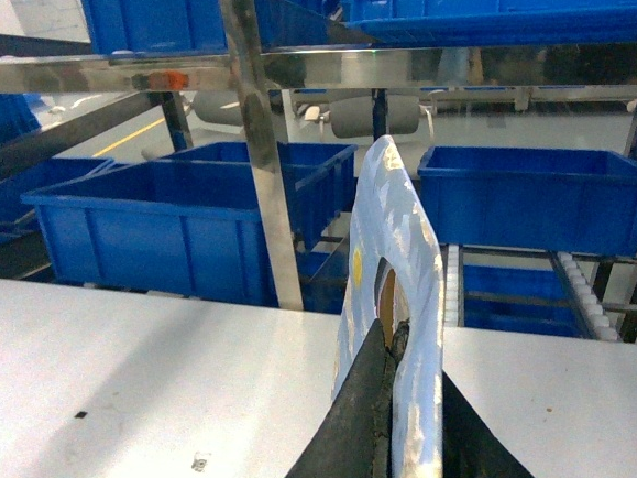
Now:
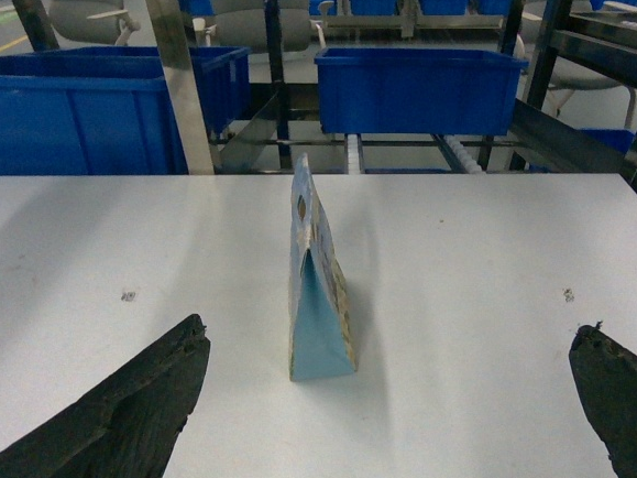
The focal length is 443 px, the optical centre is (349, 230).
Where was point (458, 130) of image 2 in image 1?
[574, 247]
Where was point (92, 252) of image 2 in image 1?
[176, 398]
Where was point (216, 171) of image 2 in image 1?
[305, 305]
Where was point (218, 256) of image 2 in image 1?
[293, 423]
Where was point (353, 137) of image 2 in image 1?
[455, 249]
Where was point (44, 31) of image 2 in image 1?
[181, 130]
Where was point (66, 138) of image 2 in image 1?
[175, 256]
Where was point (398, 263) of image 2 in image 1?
hidden
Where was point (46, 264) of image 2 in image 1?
[134, 408]
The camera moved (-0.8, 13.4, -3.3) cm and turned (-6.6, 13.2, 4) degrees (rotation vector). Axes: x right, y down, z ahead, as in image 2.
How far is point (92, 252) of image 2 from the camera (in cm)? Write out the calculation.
Same point in image 1: (176, 398)
Lens distortion: small
With the camera's turn undone = (176, 398) rotated by (6.6, -13.2, -4) degrees = (67, 375)
Parallax in y = 375 - 252 = 123 px
Pixels from centre = 375 - 230 = 145 px
Depth = (focal length * move down - pixels from centre * move ahead) / parallax = (443 * 13.4 - 145 * (-3.3)) / 123 = (5936.2 - (-478.5)) / 123 = 6414.7 / 123 = 52.2 cm
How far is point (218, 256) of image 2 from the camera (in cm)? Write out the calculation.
Same point in image 1: (293, 423)
Lens distortion: small
With the camera's turn undone = (293, 423) rotated by (6.6, -13.2, -4) degrees = (202, 380)
Parallax in y = 380 - 256 = 124 px
Pixels from centre = 380 - 230 = 150 px
Depth = (focal length * move down - pixels from centre * move ahead) / parallax = (443 * 13.4 - 150 * (-3.3)) / 124 = (5936.2 - (-495)) / 124 = 6431.2 / 124 = 51.9 cm
